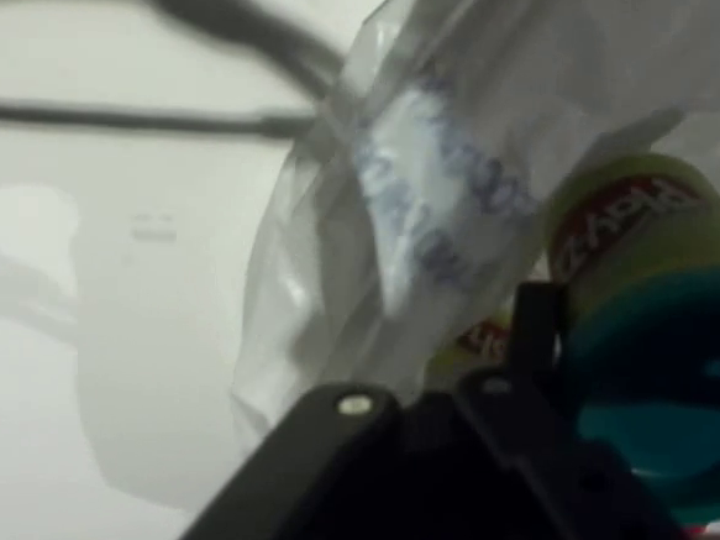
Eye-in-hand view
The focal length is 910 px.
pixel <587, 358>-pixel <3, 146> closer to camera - Pixel <587, 358>
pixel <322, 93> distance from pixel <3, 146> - 2.8 inches
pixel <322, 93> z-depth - 8.1 inches
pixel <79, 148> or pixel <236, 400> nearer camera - Pixel <79, 148>
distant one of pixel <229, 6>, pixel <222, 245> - Pixel <222, 245>
